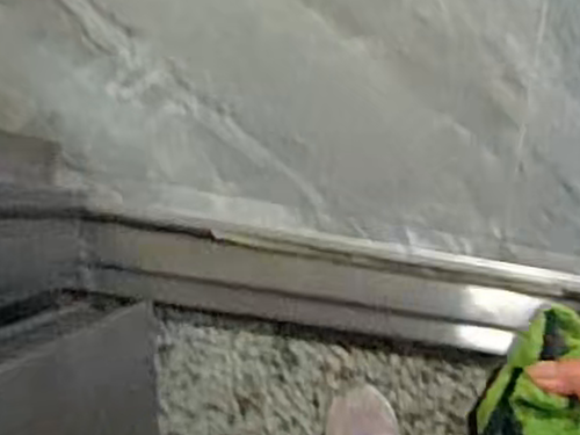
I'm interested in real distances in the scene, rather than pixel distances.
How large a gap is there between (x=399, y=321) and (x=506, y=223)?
0.656 ft

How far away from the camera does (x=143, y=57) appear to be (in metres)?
1.222

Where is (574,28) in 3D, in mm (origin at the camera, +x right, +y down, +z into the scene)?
(385, -255, 1179)

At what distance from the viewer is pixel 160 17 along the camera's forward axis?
1222 mm

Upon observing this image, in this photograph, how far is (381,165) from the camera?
1.198m

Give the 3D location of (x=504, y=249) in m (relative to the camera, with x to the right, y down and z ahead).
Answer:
(0.296, 0.044, 1.200)

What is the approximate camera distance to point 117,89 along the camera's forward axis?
1218 millimetres

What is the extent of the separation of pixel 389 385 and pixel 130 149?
1.520 ft

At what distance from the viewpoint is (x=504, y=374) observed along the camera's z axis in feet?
1.762

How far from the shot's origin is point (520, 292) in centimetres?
115.5

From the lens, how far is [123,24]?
122.6cm

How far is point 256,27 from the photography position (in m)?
1.213

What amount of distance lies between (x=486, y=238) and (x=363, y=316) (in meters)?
0.200

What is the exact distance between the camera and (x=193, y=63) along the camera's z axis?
1222mm

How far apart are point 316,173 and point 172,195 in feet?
0.621

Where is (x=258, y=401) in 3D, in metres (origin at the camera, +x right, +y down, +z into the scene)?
(-0.040, 0.254, 1.229)
